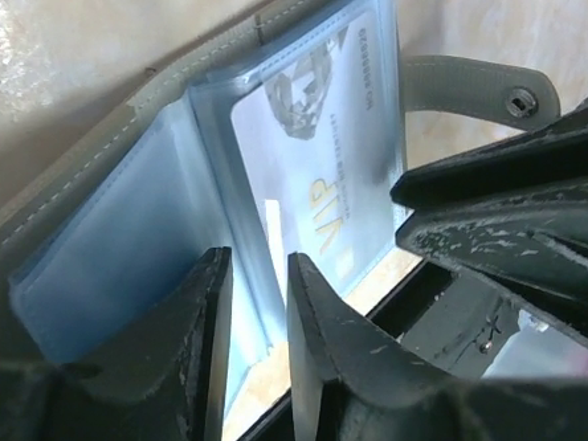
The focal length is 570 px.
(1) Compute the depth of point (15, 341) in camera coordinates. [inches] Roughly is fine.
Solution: 4 in
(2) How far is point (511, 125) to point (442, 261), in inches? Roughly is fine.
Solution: 2 in
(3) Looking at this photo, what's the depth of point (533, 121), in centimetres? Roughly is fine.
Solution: 19 cm
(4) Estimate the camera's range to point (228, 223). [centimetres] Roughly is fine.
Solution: 15 cm
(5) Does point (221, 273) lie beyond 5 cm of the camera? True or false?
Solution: true
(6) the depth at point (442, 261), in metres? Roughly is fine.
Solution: 0.18 m
